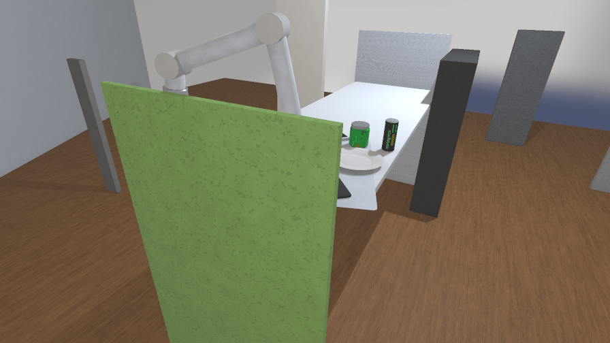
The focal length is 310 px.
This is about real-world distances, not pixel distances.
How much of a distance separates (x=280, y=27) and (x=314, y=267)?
615 mm

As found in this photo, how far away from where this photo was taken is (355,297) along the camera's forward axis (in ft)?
5.507

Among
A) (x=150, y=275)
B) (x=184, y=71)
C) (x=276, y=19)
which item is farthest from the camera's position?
(x=150, y=275)

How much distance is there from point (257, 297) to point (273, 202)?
34.9cm

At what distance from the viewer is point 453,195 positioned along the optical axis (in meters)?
2.650

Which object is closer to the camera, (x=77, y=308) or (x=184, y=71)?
(x=184, y=71)

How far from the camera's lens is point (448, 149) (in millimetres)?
2117

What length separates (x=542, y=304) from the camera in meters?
1.667

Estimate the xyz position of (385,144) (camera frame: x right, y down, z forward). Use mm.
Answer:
(339, -113, 1316)

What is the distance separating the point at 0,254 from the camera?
6.249 ft

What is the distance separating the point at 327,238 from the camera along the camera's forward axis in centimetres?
68.3

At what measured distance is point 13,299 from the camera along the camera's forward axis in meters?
1.621

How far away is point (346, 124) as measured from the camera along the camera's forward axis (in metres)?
1.646

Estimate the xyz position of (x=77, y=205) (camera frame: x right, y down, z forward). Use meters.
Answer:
(-1.736, 0.258, 2.397)

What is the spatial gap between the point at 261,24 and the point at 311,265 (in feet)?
2.067

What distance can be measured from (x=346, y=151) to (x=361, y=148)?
0.220ft

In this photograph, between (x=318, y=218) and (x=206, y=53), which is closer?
(x=318, y=218)

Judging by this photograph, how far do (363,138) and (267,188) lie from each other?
73.0 cm

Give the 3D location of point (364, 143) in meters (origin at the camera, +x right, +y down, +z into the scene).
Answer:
(0.255, -0.118, 1.344)

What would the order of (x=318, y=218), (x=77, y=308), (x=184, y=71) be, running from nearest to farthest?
(x=318, y=218) → (x=184, y=71) → (x=77, y=308)

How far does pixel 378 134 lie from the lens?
151.8 centimetres

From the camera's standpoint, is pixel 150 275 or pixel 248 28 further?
pixel 150 275

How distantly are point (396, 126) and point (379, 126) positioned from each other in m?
0.343
